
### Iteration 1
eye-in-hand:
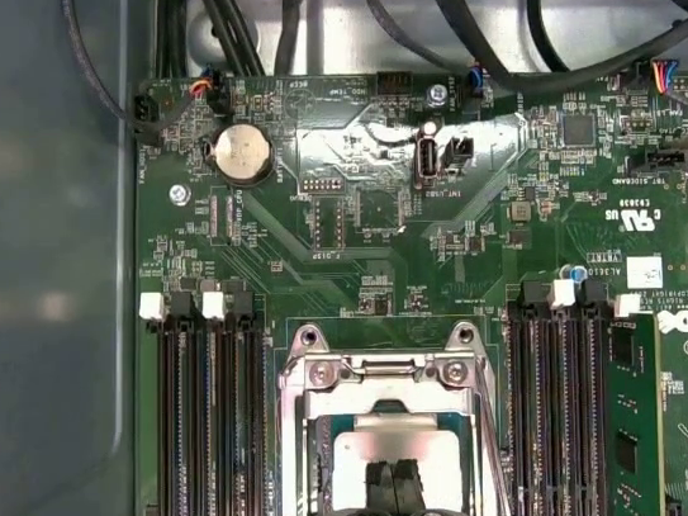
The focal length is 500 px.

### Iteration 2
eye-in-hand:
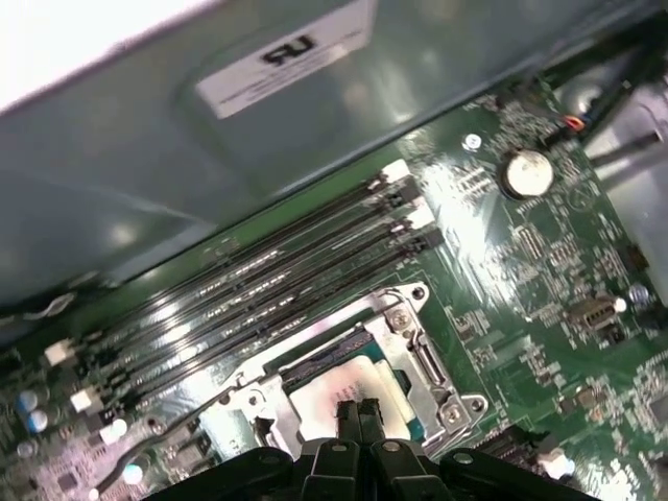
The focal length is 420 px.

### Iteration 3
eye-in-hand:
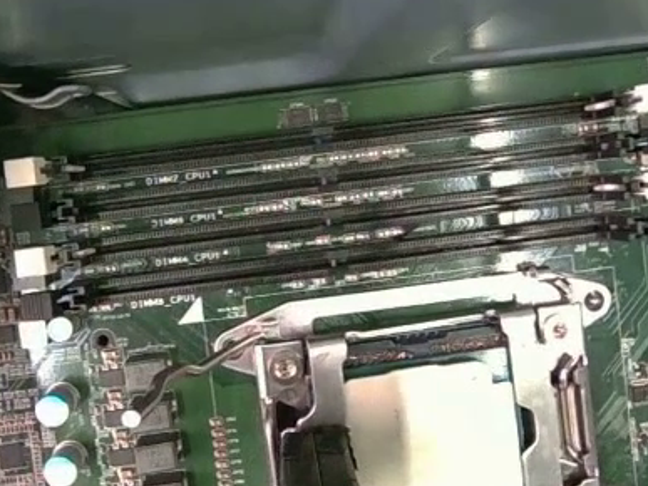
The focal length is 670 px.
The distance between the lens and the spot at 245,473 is 174 mm.
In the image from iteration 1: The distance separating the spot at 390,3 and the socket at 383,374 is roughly 147 mm.
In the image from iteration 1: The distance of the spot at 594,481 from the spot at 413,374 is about 75 mm.
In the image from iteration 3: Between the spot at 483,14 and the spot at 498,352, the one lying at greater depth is the spot at 498,352.
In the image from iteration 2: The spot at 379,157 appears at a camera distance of 179 mm.
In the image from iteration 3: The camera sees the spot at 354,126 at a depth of 168 mm.
